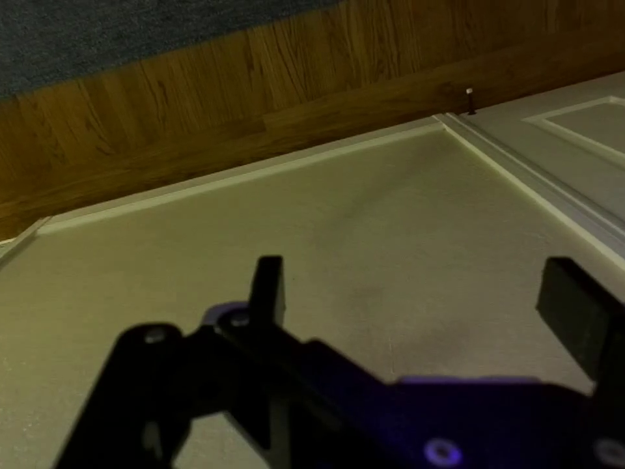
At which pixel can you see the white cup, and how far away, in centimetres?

no white cup in this image

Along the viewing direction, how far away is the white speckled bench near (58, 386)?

not found

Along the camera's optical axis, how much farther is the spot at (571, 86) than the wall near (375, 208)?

39.6 centimetres

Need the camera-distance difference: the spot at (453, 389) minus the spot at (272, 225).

-94.1 centimetres

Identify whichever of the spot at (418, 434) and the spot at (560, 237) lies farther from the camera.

the spot at (560, 237)

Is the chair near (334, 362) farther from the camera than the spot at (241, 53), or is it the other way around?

not visible

